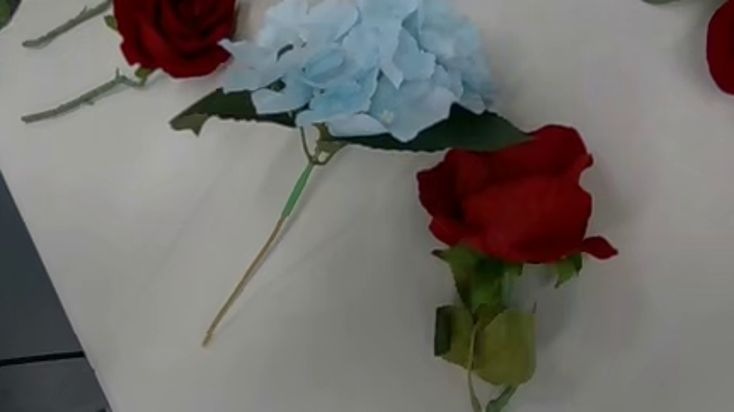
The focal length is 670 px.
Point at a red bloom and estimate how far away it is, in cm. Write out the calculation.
Location: (537, 201)
Edge pixels: (431, 229), (583, 191)
Apparent size = √((583 - 431)² + (229 - 191)²) = 157 px
Physical size ≈ 7.0 cm
Distance = focal length · physical size / apparent size = 670 · 7.0 / 157 = 29.9 cm
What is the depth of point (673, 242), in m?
0.307
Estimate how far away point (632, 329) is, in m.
0.311
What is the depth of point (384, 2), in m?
0.347
